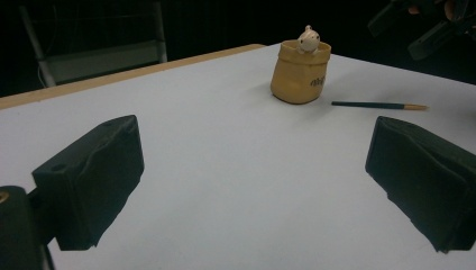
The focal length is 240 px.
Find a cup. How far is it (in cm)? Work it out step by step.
Location: (300, 79)
Opposite edges: (292, 104), (311, 27)
Size in pixels = sqrt((311 - 292)**2 + (104 - 27)**2) = 79 px
Physical size ~ 10.7 cm
Depth = focal length * physical size / size in pixels = 240 * 10.7 / 79 = 32.5 cm
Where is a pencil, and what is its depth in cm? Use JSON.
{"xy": [375, 105], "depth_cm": 37.4}
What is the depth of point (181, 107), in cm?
34.5
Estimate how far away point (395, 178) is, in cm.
7.9
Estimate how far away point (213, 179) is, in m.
0.227
